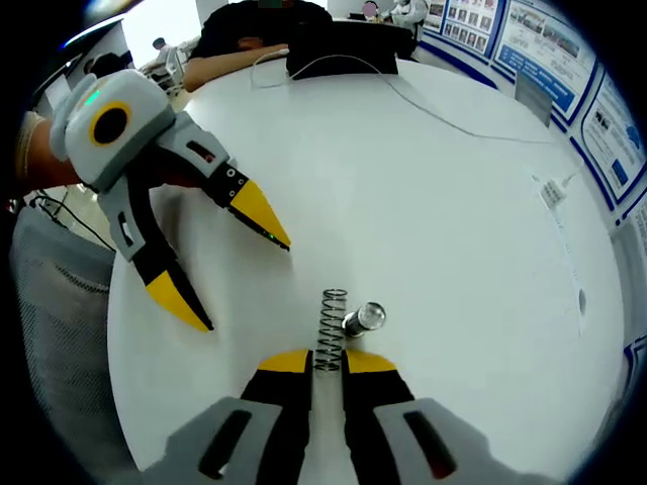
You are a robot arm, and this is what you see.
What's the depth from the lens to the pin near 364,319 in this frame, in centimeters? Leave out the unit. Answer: 7.9
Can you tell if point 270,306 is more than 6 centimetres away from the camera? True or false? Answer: True
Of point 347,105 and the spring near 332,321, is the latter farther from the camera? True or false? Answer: False
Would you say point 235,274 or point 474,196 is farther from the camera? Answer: point 474,196
